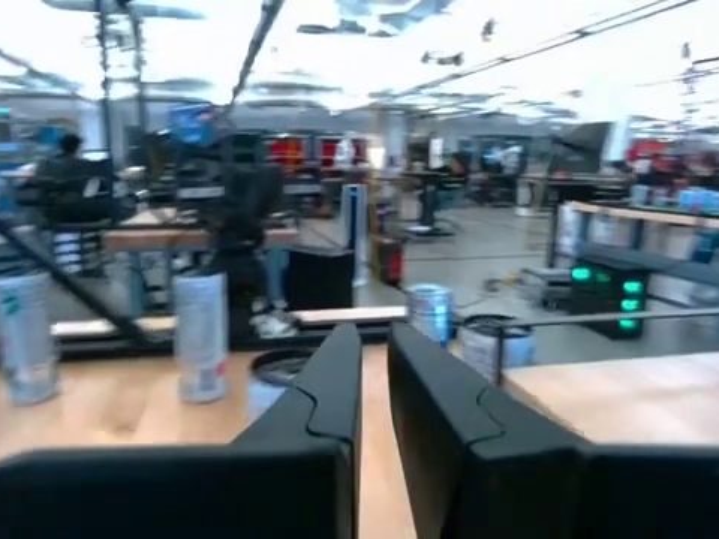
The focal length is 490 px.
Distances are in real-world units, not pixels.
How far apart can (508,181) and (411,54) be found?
5.223 ft

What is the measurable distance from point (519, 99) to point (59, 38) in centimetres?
412.7

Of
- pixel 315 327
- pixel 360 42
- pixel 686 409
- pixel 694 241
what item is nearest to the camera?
pixel 686 409

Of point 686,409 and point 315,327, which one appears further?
point 315,327

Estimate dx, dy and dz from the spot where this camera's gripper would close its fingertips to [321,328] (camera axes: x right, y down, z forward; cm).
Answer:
(-6.6, 7.9, 69.4)

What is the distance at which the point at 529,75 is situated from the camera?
15.608 feet

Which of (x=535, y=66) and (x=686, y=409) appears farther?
(x=535, y=66)

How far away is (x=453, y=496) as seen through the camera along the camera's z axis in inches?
2.62

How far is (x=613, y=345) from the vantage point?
3289 millimetres

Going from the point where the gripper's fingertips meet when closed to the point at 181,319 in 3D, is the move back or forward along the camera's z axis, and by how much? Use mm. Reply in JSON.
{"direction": "forward", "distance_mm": 442}

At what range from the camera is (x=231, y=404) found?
1.846 feet

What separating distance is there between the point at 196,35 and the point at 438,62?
226.4 cm

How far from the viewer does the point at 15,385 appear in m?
0.533

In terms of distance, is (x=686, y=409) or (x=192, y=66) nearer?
(x=686, y=409)

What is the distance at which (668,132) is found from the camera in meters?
4.366

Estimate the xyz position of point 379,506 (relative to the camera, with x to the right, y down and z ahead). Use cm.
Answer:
(1.6, 20.0, 41.1)

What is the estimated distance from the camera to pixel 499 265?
189.70 inches

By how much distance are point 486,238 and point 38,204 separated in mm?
4037

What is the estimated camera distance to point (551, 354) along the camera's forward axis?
10.320 feet

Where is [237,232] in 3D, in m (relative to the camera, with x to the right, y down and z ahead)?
(-0.173, -0.052, 0.671)

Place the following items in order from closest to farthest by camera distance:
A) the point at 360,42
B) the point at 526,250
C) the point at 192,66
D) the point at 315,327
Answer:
the point at 315,327 < the point at 192,66 < the point at 360,42 < the point at 526,250

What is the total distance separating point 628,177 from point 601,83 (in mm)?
1405

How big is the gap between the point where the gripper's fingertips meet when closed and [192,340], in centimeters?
48.8

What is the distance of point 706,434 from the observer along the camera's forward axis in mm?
270

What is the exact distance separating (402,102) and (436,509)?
197.94 inches

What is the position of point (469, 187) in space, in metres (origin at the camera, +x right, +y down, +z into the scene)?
(1.115, -0.841, 5.110)

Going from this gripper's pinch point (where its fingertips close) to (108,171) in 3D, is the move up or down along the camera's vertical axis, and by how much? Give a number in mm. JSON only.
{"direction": "up", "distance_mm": 682}
